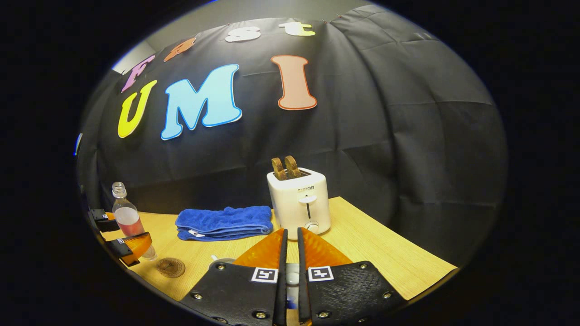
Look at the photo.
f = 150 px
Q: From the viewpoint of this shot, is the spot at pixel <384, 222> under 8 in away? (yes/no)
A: No
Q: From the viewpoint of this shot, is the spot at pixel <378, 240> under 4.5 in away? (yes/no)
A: No
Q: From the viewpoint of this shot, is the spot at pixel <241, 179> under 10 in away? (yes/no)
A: No
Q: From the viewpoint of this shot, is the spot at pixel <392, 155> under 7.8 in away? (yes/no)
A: No
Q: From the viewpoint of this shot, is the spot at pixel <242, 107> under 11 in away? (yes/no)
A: No
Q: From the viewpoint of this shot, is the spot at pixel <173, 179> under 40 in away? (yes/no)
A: Yes
